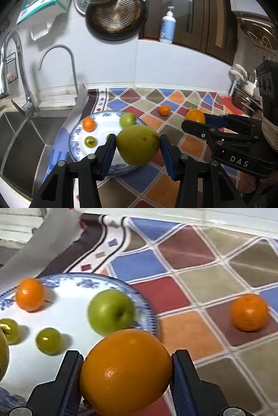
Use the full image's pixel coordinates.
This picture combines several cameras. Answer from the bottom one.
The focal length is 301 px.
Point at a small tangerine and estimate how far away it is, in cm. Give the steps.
Position in the image: (30, 294)
Opposite edges: (30, 277), (30, 312)
Apparent size = 312 - 277 = 35 px
True size ~ 4.2 cm
Depth = focal length * true size / apparent size = 301 * 4.2 / 35 = 36.1 cm
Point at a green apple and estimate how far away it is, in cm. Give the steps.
Position in the image: (111, 311)
Opposite edges: (87, 318), (135, 303)
Apparent size = sqrt((135 - 87)**2 + (318 - 303)**2) = 50 px
True size ~ 5.0 cm
Depth = focal length * true size / apparent size = 301 * 5.0 / 50 = 30.1 cm
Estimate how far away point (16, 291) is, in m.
0.35
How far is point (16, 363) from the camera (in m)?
0.29
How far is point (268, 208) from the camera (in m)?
0.38
